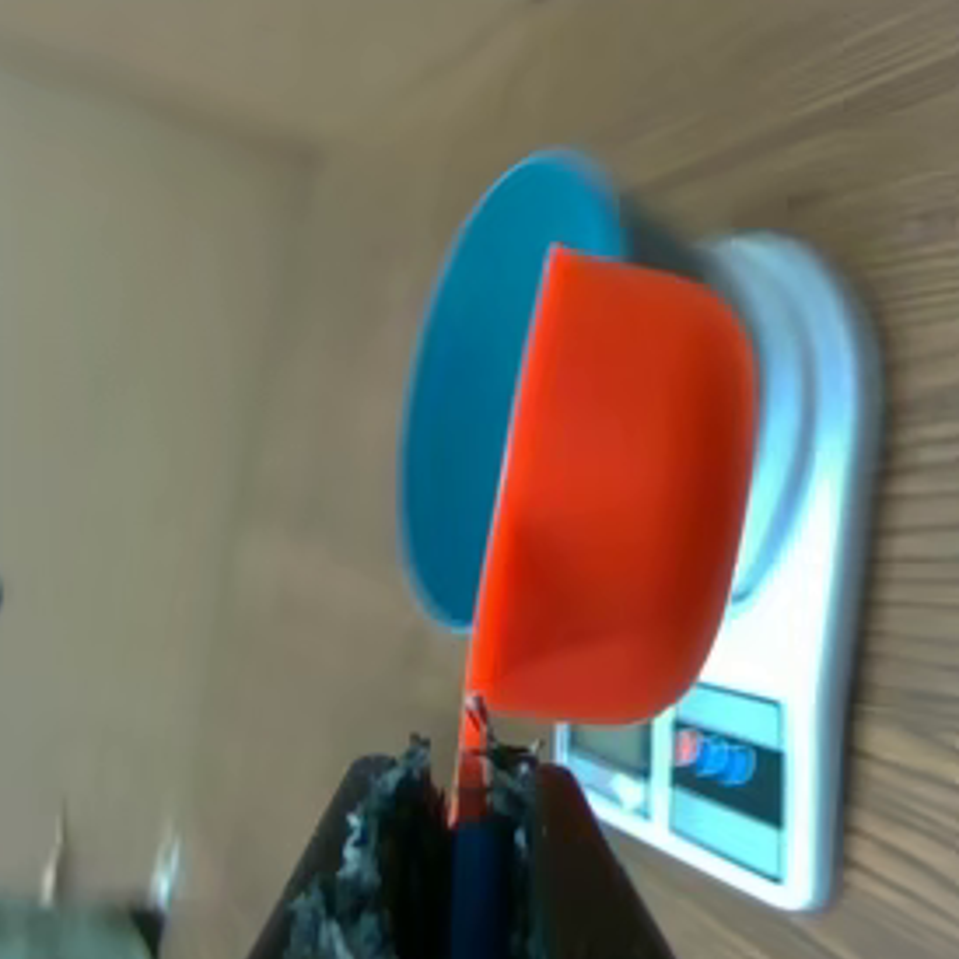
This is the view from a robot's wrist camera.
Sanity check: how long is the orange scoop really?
That's around 6 cm.
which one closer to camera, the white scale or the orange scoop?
The orange scoop, it seems.
